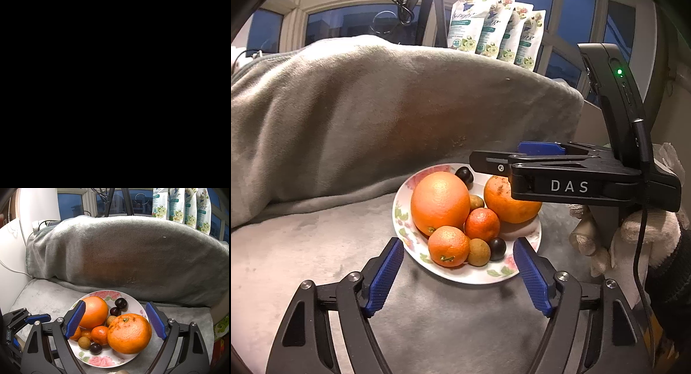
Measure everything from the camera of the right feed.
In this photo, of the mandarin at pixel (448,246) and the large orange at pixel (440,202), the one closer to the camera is the mandarin.
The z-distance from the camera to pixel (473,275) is 15.2 cm.
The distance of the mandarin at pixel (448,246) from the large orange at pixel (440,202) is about 4.4 cm.
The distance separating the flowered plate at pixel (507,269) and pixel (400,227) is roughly 11.5 cm.
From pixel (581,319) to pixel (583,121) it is 47.4 cm.
